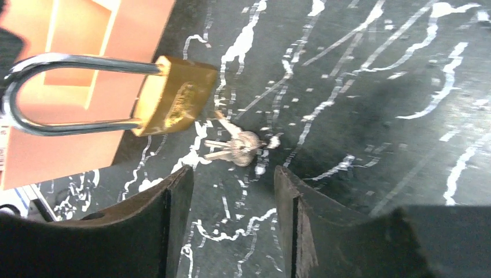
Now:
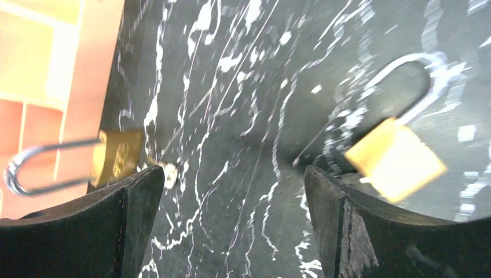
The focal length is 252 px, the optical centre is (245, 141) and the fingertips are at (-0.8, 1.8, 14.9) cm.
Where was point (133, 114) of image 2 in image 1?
[210, 39]
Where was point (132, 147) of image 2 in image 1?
[197, 92]
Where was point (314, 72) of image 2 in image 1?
out of view
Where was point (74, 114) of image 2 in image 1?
[125, 22]
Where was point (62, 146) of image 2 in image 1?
[102, 63]
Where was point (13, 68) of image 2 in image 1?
out of view
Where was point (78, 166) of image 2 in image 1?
[120, 99]
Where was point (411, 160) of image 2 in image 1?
out of view
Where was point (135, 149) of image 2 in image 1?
[200, 95]
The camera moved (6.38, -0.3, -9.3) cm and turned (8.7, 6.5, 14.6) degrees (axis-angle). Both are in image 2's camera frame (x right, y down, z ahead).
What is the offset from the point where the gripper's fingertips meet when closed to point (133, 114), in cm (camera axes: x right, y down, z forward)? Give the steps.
Match in image 1: (210, 39)
Lens distortion: small
Corrected for the turn = (210, 39) rotated by (-8.7, -6.5, -14.6) degrees = (163, 94)
Disparity in x = 163 - 133 = 30 px
Pixels from centre = 163 - 245 = -82 px
Depth = (focal length · move right - pixels from centre · move ahead) / disparity = (252 · 6.38 - (-82) · (-9.3)) / 30 = (1607.76 - 762.6) / 30 = 845.16 / 30 = 28.2 cm
Right of the camera ≈ -12.7 cm
Down from the camera ≈ -3.1 cm
Offset = (right, down, depth) - fingertips = (-12.7, -3.1, 28.2) - (-0.8, 1.8, 14.9) = (-11.9, -4.9, 13.3) cm
Between the fingers? no
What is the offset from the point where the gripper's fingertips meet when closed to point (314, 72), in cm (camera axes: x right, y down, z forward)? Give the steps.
Match in image 1: out of view, so can't triangulate
Depth ≈ 19.8 cm
Right of the camera = (x - centre x) · depth / focal length = (314 - 245) · 19.8 / 252 = 5.4 cm
Down from the camera = (y - centre y) · depth / focal length = (72 - 141) · 19.8 / 252 = -5.4 cm
Offset = (right, down, depth) - fingertips = (5.4, -5.4, 19.8) - (-0.8, 1.8, 14.9) = (6.2, -7.2, 4.9) cm
Between the fingers? no
